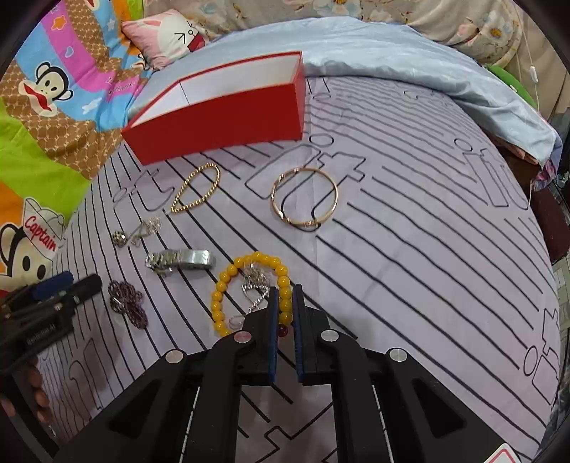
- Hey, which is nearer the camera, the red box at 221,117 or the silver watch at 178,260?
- the silver watch
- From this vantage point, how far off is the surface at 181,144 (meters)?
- 0.224 meters
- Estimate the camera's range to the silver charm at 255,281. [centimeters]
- 14.7 centimeters
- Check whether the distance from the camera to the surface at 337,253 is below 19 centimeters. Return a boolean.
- true
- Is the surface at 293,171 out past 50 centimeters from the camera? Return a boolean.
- false
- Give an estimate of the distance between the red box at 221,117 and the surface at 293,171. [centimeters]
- 9.5 centimeters
